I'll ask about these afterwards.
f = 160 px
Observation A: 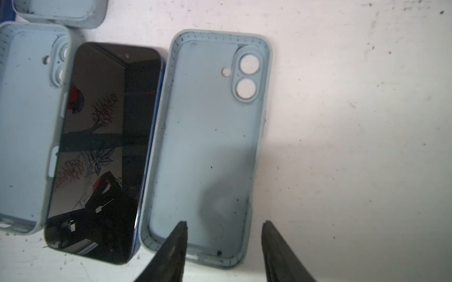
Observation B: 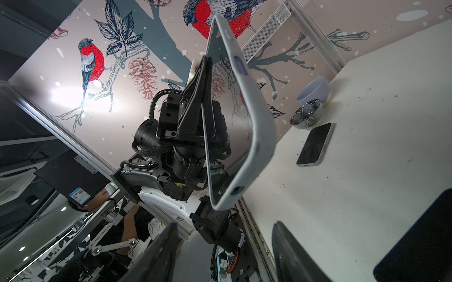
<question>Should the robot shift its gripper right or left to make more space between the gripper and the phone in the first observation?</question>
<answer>Right</answer>
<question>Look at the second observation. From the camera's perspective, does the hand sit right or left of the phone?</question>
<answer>Left</answer>
